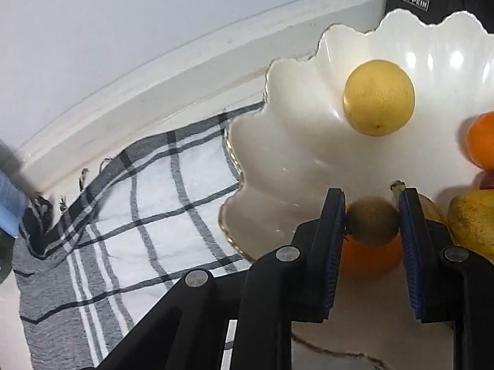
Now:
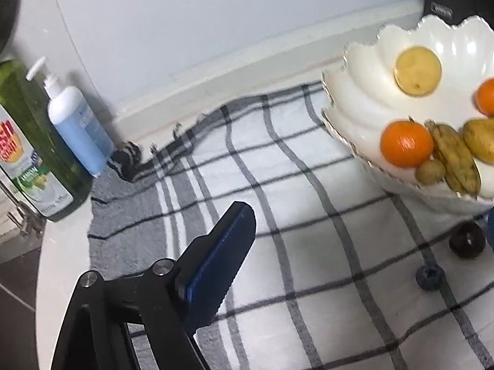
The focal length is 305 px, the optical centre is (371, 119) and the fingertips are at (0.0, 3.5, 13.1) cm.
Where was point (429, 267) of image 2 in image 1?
out of view
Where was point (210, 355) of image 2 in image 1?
out of view
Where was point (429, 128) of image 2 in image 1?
[397, 201]
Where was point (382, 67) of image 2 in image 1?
[326, 91]
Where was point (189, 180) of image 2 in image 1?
[96, 259]
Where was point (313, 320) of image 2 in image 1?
out of view
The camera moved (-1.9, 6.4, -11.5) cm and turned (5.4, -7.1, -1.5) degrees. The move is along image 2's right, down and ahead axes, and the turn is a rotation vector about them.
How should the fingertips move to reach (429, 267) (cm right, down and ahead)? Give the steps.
Same point in image 1: out of view, so can't triangulate
Depth: about 20.1 cm
Right of the camera: about 4.2 cm
Down from the camera: about 10.8 cm
Offset = (right, down, depth) - fingertips = (4.2, 10.8, 20.1) - (0.0, 3.5, 13.1) = (4.2, 7.3, 7.0) cm
Between the fingers? no
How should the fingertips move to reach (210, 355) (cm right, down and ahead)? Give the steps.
Same point in image 1: out of view, so can't triangulate
Depth: about 15.6 cm
Right of the camera: about -12.4 cm
Down from the camera: about 18.1 cm
Offset = (right, down, depth) - fingertips = (-12.4, 18.1, 15.6) - (0.0, 3.5, 13.1) = (-12.4, 14.6, 2.5) cm
Between the fingers? no
